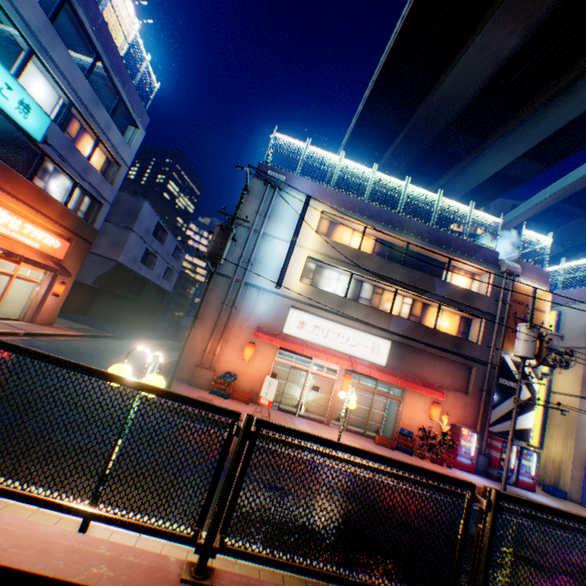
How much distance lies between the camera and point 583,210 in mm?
28562

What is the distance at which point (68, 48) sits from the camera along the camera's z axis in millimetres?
14031

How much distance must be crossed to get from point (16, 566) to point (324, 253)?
618 inches

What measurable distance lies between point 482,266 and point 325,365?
454 inches

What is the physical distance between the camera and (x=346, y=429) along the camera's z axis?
15516 millimetres

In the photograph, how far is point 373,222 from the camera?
17.4 m

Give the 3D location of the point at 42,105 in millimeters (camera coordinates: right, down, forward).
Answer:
(-11719, -8762, 13711)

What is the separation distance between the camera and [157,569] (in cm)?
234

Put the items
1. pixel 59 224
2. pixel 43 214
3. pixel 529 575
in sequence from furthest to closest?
pixel 59 224
pixel 43 214
pixel 529 575

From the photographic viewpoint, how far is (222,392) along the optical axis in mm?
13828

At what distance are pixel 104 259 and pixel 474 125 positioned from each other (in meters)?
33.4

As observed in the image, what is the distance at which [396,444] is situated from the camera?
1484cm

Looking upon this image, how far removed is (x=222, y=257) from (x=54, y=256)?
1218 centimetres

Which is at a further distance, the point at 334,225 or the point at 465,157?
the point at 465,157

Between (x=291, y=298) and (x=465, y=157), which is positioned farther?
(x=465, y=157)

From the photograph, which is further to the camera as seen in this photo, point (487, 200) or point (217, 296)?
point (487, 200)

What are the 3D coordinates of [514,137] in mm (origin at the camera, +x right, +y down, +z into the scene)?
(17546, -12315, 23250)

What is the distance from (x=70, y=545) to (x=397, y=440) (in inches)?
608

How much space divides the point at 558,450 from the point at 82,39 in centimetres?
3450

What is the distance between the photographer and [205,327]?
49.7 feet

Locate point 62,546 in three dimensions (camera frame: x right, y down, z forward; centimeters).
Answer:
(-179, 196, 227)

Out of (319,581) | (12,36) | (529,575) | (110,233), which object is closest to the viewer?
(319,581)

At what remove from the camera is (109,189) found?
63.9 ft
